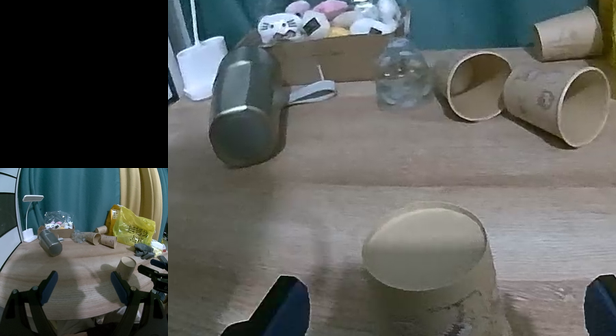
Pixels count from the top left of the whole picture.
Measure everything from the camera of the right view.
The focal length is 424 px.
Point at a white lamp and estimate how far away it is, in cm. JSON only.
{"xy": [202, 69], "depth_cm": 58.4}
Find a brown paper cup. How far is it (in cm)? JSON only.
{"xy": [435, 299], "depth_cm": 15.2}
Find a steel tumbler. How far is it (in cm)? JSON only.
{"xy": [245, 113], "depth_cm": 35.9}
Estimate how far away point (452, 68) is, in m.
0.393
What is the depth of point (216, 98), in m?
0.383
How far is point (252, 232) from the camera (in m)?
0.309
